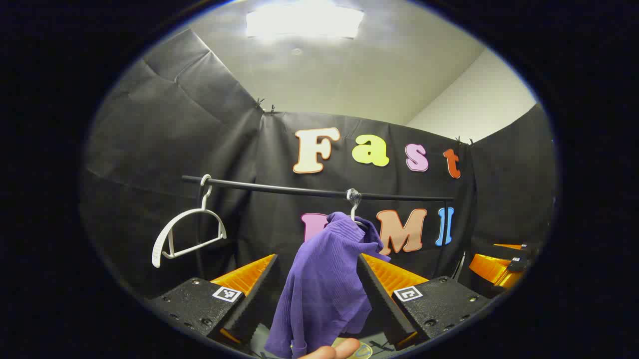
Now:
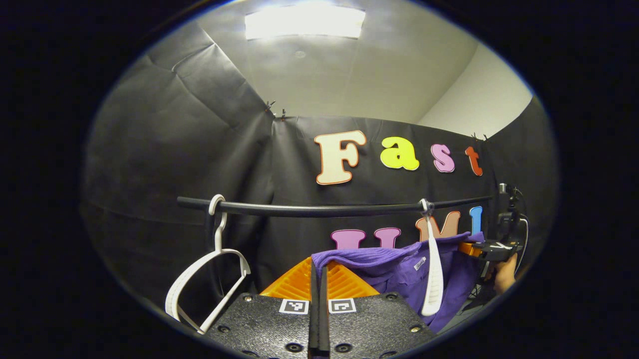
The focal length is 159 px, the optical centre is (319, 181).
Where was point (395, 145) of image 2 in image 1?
[368, 143]
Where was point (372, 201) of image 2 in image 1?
[338, 190]
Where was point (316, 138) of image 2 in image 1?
[297, 133]
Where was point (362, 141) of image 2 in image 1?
[336, 137]
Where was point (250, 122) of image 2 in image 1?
[241, 118]
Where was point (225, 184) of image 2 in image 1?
[215, 169]
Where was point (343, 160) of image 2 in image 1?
[317, 153]
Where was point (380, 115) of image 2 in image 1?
[372, 112]
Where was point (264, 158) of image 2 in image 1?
[250, 149]
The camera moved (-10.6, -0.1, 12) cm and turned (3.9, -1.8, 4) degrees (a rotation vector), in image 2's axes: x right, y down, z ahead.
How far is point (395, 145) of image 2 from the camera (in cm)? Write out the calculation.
Match in image 1: (368, 143)
Lens distortion: too large to triangulate
Depth: about 77.6 cm
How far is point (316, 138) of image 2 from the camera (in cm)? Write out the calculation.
Match in image 1: (297, 133)
Lens distortion: too large to triangulate
Depth: about 79.7 cm
